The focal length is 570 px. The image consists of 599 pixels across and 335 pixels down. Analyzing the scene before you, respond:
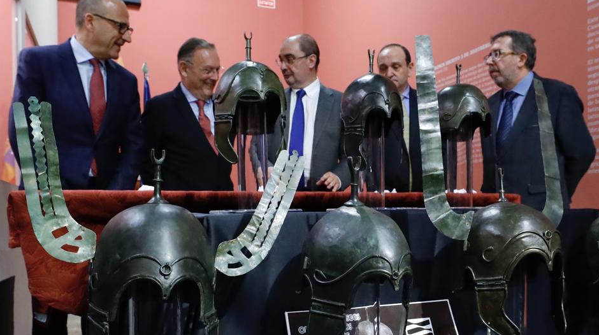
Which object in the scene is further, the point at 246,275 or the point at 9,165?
the point at 9,165

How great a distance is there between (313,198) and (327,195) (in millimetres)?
73

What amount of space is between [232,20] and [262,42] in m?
0.55

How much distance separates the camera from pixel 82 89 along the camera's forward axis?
3123 mm

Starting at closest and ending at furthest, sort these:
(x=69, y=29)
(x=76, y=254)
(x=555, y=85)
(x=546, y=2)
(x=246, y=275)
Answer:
(x=76, y=254) → (x=246, y=275) → (x=555, y=85) → (x=546, y=2) → (x=69, y=29)

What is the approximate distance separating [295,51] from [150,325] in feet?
7.92

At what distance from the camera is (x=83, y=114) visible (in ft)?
10.1

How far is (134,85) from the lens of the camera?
11.1ft

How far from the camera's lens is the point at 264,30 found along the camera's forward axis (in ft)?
29.4

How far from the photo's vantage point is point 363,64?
747 cm

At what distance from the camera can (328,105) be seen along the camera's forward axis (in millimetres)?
3650

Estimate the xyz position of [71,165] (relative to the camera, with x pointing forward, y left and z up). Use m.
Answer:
(2.98, 1.16, 0.01)

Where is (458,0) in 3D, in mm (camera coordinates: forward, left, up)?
(5529, -1549, 1622)

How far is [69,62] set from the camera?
124 inches

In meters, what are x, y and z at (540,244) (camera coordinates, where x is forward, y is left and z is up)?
(1.90, -0.82, -0.26)

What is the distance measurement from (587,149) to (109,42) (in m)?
2.99

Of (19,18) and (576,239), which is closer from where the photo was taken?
(576,239)

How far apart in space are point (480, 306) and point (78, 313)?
152 cm

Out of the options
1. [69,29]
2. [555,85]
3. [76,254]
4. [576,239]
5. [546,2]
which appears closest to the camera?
[76,254]

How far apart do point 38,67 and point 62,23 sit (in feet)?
18.3

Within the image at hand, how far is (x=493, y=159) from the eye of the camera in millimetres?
3422

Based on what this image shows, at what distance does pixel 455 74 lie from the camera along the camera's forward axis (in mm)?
5571

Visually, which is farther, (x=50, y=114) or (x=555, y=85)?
(x=555, y=85)
